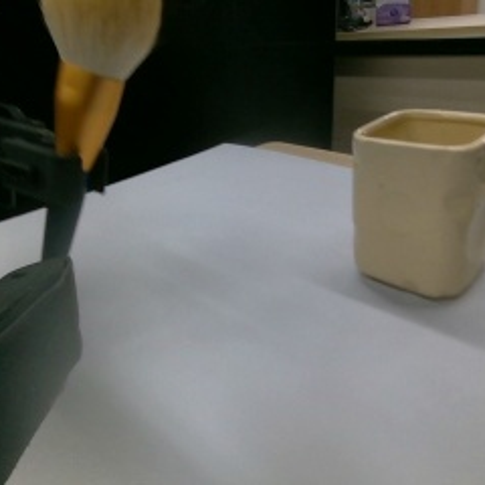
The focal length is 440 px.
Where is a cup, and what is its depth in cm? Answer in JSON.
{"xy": [429, 199], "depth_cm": 26.1}
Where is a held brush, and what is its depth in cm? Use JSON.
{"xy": [89, 71], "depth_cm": 18.4}
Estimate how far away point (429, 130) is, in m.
0.321
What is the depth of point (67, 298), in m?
0.083
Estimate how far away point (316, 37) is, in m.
1.312
